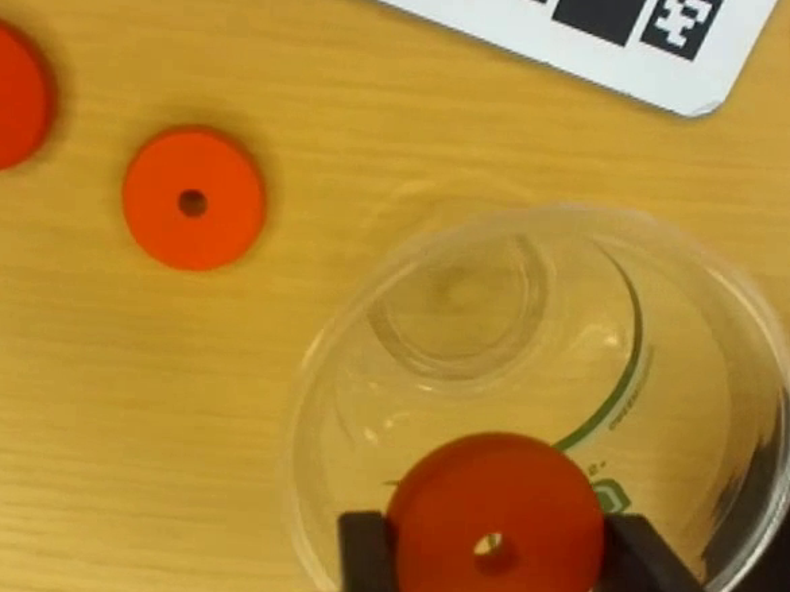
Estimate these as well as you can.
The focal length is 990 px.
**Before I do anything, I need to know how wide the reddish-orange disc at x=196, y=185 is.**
3.6 cm

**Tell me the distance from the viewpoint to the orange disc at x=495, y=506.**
15.7 cm

